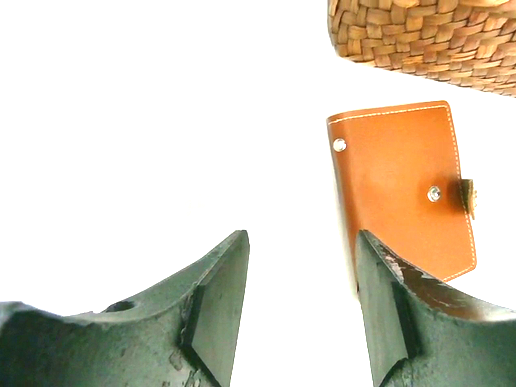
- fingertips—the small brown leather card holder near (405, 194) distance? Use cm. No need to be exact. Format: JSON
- {"value_cm": 7}
